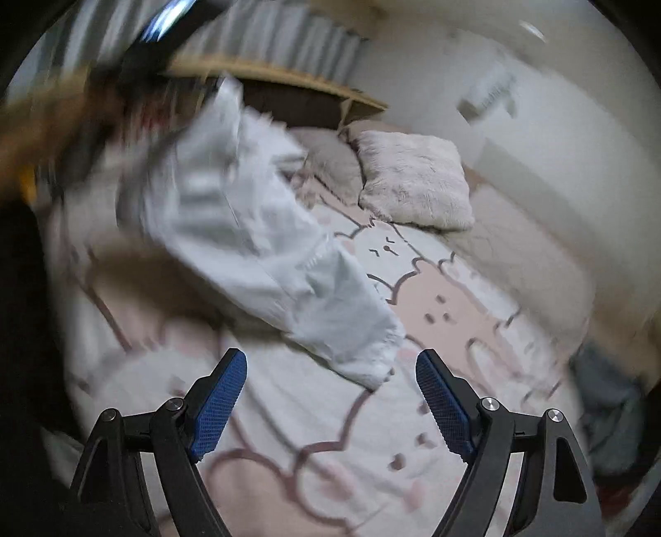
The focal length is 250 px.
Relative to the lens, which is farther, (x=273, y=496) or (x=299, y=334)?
(x=299, y=334)

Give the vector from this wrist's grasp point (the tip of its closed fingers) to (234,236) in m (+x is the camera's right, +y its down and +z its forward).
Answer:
(-0.097, -0.083, 0.106)

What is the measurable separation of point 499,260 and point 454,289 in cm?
27.2

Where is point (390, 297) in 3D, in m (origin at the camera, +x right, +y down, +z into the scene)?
(0.105, 0.025, 0.452)

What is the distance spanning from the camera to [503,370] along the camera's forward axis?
1.292 ft

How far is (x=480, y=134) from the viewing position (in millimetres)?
896

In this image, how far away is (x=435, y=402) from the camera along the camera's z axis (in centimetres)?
9.2

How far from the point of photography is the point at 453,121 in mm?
946

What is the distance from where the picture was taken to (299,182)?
0.523 m

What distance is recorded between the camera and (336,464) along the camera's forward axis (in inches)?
8.31

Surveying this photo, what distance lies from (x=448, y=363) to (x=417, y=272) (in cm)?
23.8

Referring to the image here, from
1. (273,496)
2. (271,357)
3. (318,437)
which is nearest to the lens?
(273,496)

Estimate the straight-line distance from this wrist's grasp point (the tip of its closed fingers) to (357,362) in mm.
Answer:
185

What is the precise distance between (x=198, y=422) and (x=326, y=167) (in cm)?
76.9

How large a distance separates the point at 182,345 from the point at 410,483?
0.303 meters

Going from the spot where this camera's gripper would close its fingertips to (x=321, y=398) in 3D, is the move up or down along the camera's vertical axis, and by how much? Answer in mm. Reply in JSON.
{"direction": "down", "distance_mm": 95}

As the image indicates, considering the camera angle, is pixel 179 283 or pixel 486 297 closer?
pixel 179 283

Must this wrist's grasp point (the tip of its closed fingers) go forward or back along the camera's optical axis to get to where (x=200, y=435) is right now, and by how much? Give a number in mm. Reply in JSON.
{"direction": "back", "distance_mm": 66}

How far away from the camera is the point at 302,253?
0.897 ft

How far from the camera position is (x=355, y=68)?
1.080m

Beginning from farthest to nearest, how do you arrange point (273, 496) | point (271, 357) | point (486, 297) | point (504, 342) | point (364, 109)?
point (364, 109)
point (486, 297)
point (504, 342)
point (271, 357)
point (273, 496)

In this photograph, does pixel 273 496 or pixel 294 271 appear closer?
pixel 273 496

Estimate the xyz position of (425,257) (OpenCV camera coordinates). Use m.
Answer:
(0.238, -0.066, 0.617)

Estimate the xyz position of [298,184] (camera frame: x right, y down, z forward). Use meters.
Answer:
(-0.072, -0.215, 0.520)

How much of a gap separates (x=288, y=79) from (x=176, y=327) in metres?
0.794

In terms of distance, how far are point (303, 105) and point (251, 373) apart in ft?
2.972

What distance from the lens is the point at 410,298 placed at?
1.532 ft
